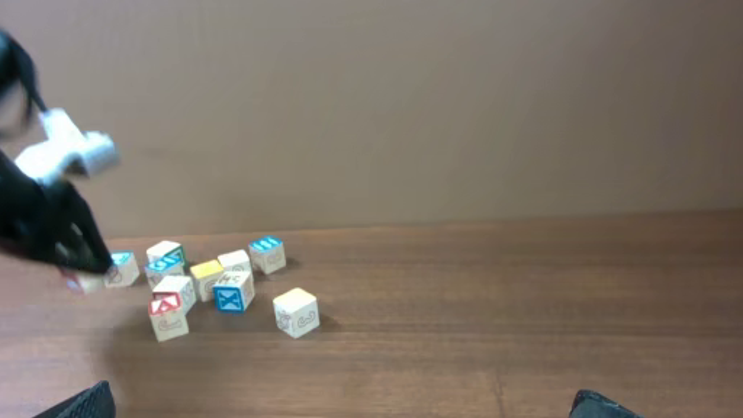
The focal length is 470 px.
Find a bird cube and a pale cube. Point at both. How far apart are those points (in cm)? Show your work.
Bird cube: pixel (295, 304), depth ≈ 41.9 cm
Pale cube: pixel (166, 308), depth ≈ 43.1 cm
Gap in the image plane ≈ 12.0 cm
Depth gap = 43.1 - 41.9 = 1.2 cm
Straight-line distance = √(gap in the image plane² + depth gap²) = √(12.0² + 1.2²) = 12.1 cm
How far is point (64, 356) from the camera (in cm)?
42.5
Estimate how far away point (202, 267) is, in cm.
49.1
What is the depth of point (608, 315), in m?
0.41
